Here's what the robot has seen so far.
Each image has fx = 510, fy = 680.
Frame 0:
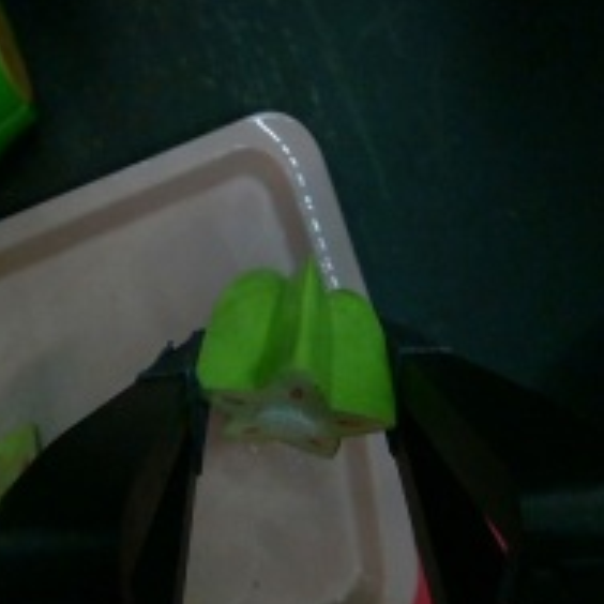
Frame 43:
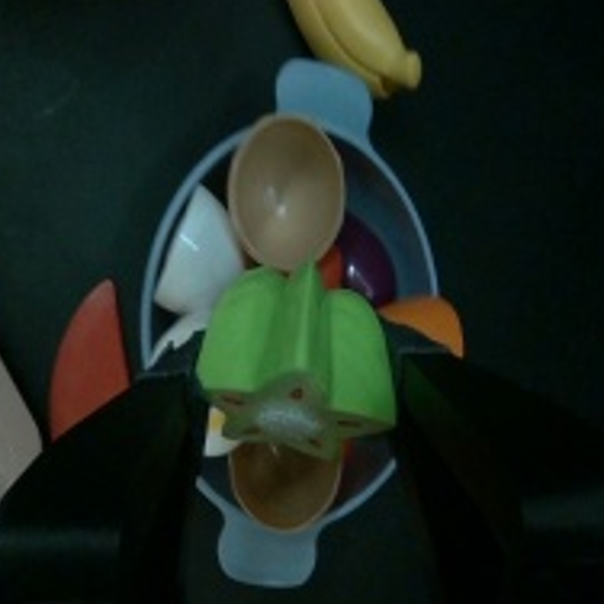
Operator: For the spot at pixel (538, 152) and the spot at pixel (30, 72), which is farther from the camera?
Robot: The spot at pixel (538, 152)
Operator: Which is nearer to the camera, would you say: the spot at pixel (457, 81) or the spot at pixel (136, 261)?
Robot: The spot at pixel (136, 261)
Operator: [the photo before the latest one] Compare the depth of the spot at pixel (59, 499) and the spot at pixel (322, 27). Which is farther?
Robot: The spot at pixel (322, 27)
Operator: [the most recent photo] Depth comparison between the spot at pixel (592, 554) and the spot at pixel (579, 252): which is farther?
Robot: The spot at pixel (579, 252)
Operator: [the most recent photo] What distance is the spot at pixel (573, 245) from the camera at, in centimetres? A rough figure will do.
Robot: 39cm
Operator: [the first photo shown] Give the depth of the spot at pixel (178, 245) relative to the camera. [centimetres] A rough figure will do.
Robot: 19cm
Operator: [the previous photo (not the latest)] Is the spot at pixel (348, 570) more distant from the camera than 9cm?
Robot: Yes
